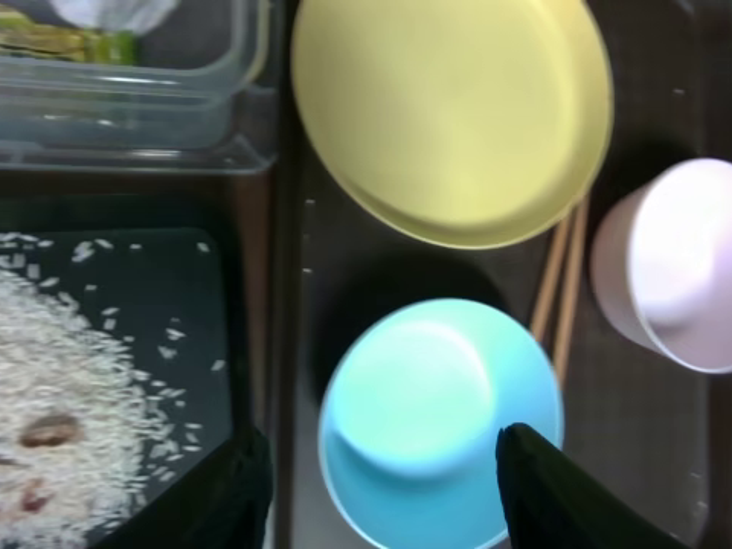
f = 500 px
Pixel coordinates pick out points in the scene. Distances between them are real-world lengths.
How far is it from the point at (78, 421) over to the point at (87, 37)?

17.7 centimeters

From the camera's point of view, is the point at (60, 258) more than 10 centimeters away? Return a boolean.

true

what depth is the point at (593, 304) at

30.3 centimeters

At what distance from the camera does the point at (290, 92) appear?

26.1 centimeters

